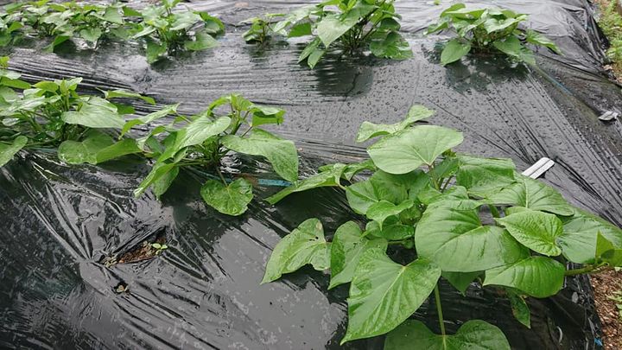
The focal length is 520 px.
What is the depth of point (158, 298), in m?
0.81
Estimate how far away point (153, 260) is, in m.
0.87
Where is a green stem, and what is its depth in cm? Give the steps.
Location: (439, 310)
Opposite edges: (436, 283), (443, 341)
Size in the image = √((443 - 436)² + (341 - 283)²) = 58 px
Real size ≈ 7.9 cm
Distance from the camera = focal length · real size / size in the image = 520 · 7.9 / 58 = 70.8 cm
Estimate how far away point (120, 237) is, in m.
0.91
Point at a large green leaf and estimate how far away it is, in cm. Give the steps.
Location: (463, 238)
Opposite edges: (417, 223), (523, 257)
Size in the image = √((523 - 417)² + (257 - 223)²) = 111 px
Real size ≈ 14.0 cm
Distance from the camera = focal length · real size / size in the image = 520 · 14.0 / 111 = 65.6 cm
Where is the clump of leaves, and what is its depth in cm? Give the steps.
Location: (214, 146)
Opposite edges: (145, 151), (294, 146)
Size in the image = √((294 - 145)² + (151 - 146)²) = 149 px
Real size ≈ 27.4 cm
Distance from the camera = focal length · real size / size in the image = 520 · 27.4 / 149 = 95.6 cm
